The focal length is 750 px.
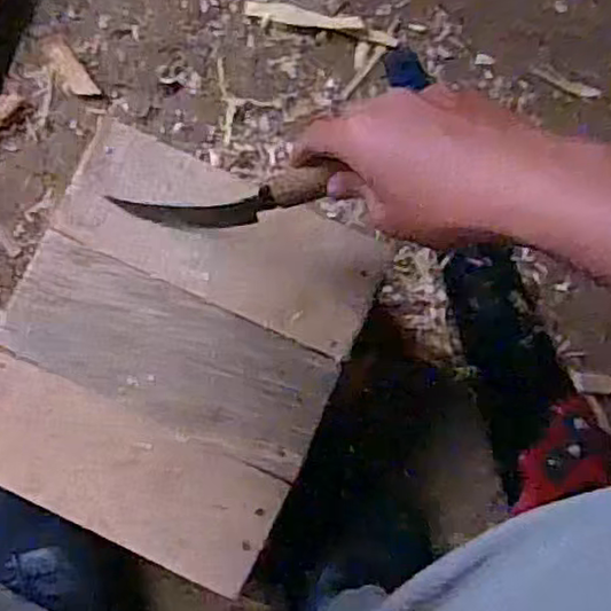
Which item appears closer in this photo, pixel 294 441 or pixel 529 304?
pixel 294 441

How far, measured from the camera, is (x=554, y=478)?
0.66 metres

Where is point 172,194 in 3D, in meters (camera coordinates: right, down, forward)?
(-0.096, -0.080, 0.528)

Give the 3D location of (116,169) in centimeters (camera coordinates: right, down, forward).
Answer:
(-13.6, -9.8, 52.5)

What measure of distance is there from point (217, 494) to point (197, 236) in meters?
0.18

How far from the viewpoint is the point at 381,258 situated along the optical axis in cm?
54.2

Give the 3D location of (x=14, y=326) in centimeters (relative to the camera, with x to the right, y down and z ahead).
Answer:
(-20.7, 1.5, 51.0)

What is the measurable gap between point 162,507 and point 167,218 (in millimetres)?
205

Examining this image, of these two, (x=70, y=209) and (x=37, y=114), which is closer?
(x=70, y=209)

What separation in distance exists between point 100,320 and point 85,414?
6.8cm

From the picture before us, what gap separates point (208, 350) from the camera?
20.72 inches

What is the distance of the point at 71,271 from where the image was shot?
1.703 feet

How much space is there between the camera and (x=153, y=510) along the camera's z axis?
519 millimetres

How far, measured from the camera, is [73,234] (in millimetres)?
520

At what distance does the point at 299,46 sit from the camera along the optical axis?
66.5 centimetres

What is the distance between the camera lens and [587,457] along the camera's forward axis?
0.66 m

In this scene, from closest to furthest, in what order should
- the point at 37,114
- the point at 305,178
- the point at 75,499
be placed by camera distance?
the point at 305,178, the point at 75,499, the point at 37,114

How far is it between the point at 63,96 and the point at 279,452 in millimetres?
357

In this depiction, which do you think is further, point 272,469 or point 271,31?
point 271,31

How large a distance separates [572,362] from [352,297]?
0.25m

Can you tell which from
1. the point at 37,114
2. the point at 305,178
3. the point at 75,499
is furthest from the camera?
the point at 37,114

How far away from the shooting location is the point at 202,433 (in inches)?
20.63
